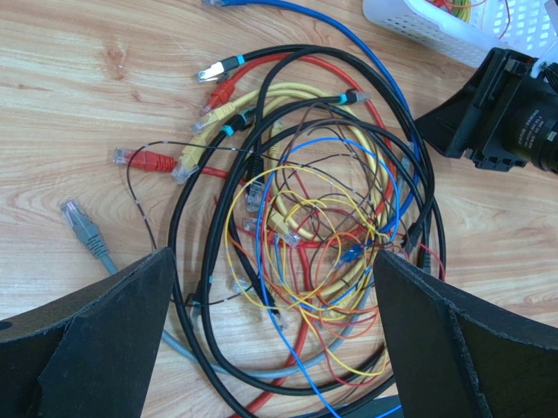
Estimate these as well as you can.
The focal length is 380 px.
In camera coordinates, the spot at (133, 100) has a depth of 29.4 centimeters.
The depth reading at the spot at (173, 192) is 29.6 centimeters.
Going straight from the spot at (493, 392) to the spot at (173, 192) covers 26.3 centimeters.
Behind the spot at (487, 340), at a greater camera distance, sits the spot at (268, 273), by 24.5 centimeters.
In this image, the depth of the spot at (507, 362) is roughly 6.4 centimeters.
